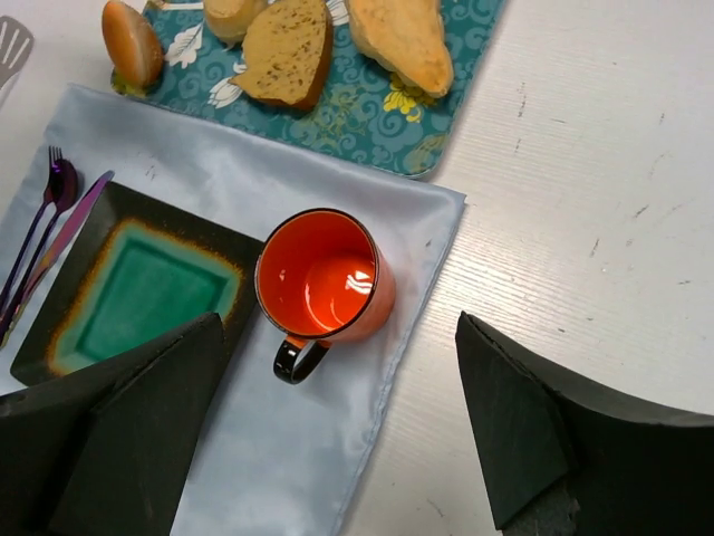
Depth of pixel (326,467) from the viewer? No need to be exact. 34 cm
Is the separation between the glossy orange ceramic mug and the camera under 82 cm? Reply YES or NO. Not visible? Then just say n/a. YES
Work out how far pixel (134,69) is from the camera's viewpoint. No need to be exact. 44 cm
